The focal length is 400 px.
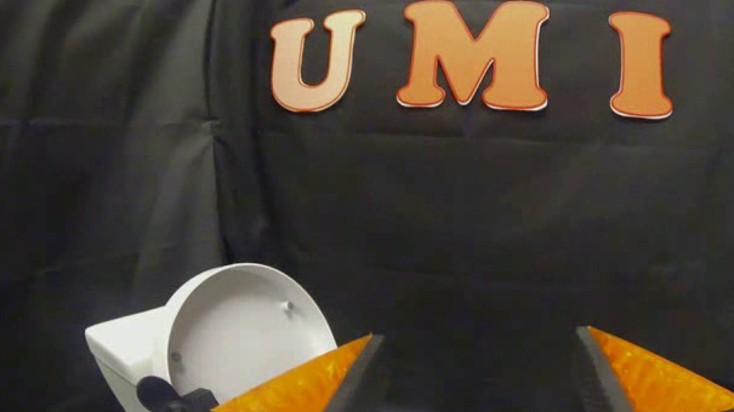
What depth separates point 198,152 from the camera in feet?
4.189

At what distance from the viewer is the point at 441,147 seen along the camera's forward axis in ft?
3.386

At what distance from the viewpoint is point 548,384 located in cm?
97.9

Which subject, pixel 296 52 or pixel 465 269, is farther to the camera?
pixel 296 52

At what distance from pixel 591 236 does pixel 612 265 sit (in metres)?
0.111

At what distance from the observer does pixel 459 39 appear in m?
0.981

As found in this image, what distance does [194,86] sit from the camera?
1.270m

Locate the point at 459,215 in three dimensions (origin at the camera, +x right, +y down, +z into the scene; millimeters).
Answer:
(241, 28, 1029)

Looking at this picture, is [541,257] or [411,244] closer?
[541,257]

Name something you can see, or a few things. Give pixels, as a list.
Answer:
- white tank [124,349]

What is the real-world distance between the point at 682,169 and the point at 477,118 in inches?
22.88

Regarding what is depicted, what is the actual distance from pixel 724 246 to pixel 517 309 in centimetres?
62.7

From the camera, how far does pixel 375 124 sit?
1.101m

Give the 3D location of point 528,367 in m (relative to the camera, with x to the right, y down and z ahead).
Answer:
(0.429, 0.551, 0.996)

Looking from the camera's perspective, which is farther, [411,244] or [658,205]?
[411,244]

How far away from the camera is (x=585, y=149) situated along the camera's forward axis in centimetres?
88.8

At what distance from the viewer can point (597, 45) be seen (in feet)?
2.764

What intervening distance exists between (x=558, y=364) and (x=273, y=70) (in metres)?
1.363
